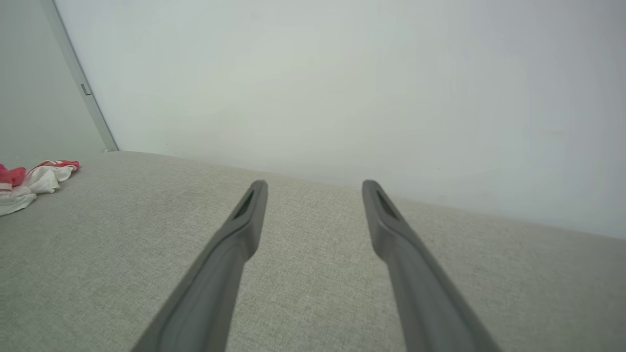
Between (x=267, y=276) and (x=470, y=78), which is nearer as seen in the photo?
(x=267, y=276)

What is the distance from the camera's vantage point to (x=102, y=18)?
60.6 cm

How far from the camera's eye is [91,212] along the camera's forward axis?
0.32 metres

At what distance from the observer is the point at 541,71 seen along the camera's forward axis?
35.0cm

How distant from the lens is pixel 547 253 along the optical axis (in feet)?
0.82

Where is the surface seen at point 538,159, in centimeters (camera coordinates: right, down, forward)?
(40.0, -2.5, 40.6)

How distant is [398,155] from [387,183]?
0.234 feet

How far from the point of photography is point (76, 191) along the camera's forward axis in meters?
0.37

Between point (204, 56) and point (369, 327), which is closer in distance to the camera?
point (369, 327)

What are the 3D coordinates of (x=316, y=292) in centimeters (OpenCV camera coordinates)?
(0.4, 10.6, 21.0)

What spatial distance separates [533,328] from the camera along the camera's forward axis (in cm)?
17.7

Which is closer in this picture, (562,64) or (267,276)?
(267,276)

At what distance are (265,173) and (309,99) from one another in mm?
193

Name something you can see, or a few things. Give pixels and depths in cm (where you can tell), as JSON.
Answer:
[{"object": "pale wall", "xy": [343, 88], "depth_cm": 47.1}, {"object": "garment", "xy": [34, 178]}]

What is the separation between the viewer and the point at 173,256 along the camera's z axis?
0.813ft

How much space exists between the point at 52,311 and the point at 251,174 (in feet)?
0.94

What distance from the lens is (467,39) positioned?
36.8cm

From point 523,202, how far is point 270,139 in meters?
0.55
